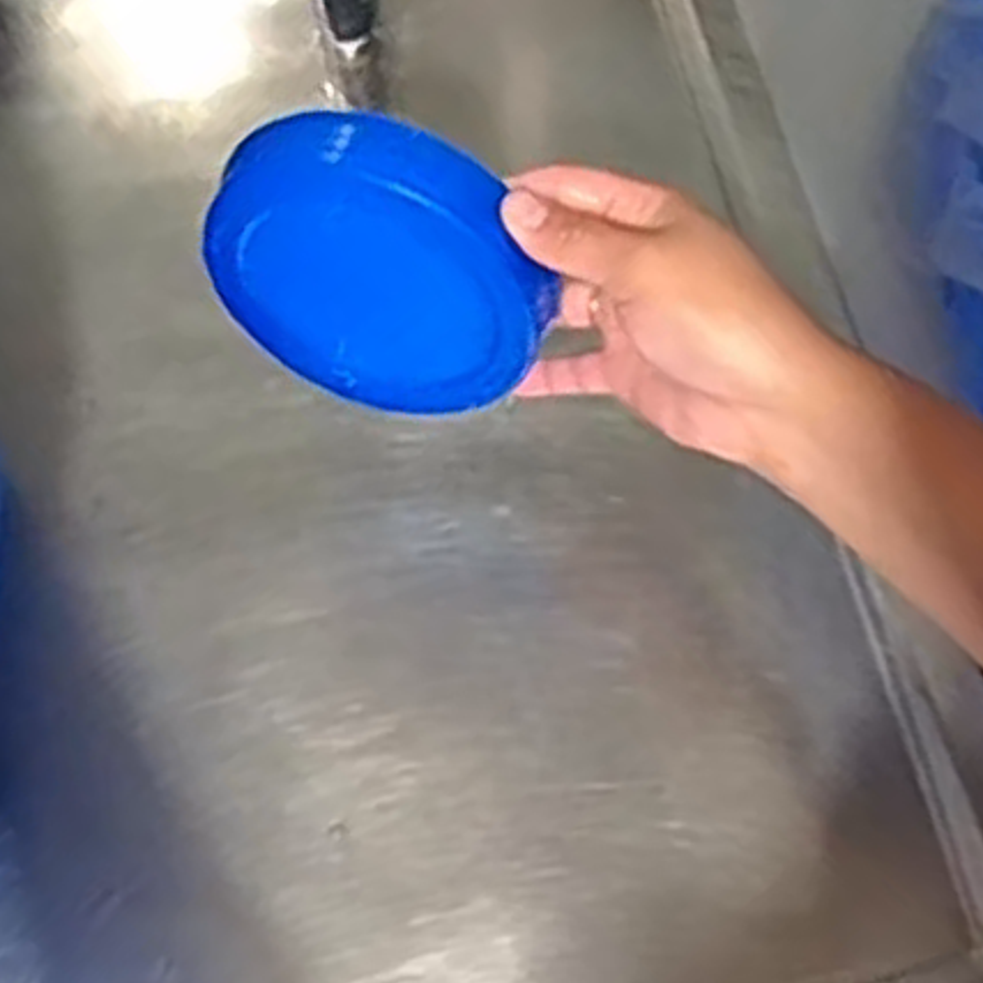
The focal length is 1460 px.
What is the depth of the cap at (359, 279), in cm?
49.7
